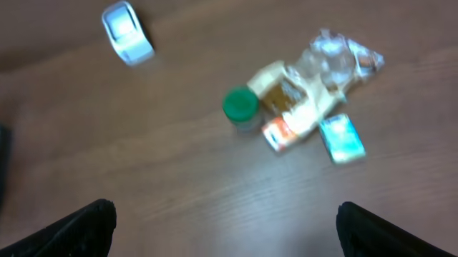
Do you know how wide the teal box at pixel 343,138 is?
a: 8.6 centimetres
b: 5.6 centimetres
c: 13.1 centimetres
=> b: 5.6 centimetres
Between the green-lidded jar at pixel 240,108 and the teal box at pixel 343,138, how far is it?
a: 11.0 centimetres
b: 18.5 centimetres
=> b: 18.5 centimetres
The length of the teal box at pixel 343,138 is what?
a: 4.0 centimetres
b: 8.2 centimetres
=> b: 8.2 centimetres
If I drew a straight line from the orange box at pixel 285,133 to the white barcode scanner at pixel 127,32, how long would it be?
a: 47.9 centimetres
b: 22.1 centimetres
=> a: 47.9 centimetres
